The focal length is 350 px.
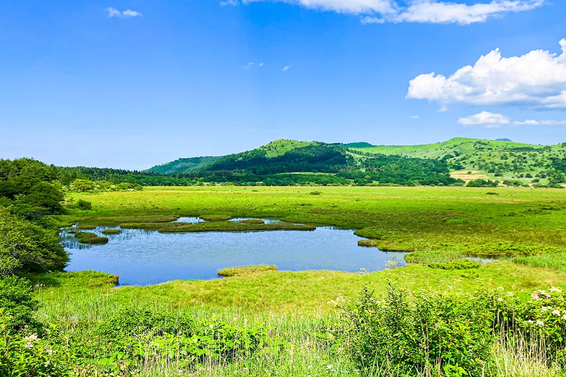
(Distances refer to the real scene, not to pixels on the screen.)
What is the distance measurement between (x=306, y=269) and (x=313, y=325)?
20346mm

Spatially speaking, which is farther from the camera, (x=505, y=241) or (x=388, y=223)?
(x=388, y=223)

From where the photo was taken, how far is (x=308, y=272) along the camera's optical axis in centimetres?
3097

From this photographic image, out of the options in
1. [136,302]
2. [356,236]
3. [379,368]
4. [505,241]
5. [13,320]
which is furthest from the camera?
[356,236]

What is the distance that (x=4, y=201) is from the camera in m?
43.3

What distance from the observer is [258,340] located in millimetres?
11940

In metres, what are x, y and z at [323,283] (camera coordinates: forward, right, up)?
(26.67, 3.10, -7.23)

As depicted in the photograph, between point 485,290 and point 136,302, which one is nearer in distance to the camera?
point 485,290

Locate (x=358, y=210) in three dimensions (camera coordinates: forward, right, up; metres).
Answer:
(78.16, 16.64, -4.99)

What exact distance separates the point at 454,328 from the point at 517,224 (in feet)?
188

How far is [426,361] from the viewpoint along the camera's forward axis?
7483 millimetres

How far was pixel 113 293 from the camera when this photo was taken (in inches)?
947

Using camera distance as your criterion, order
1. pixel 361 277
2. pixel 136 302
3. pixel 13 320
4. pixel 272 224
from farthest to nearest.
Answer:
pixel 272 224
pixel 361 277
pixel 136 302
pixel 13 320

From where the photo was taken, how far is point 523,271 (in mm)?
27813

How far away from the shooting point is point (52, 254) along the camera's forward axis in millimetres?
27714

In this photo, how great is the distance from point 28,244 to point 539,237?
53436 millimetres

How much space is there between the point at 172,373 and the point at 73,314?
1314cm

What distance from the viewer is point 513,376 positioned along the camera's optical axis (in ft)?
22.1

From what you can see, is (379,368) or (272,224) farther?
(272,224)

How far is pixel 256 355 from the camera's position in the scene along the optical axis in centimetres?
1016

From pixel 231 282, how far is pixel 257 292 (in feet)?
11.6

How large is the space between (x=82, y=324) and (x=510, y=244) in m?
41.7

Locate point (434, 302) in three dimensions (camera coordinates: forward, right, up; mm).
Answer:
(9268, 4019, -3027)
